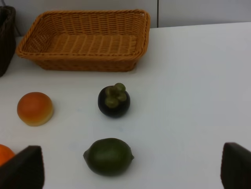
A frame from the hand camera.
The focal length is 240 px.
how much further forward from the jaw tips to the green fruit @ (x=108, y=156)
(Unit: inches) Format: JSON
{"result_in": 7.9}
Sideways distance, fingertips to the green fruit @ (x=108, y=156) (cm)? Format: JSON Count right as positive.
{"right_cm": -2.3}
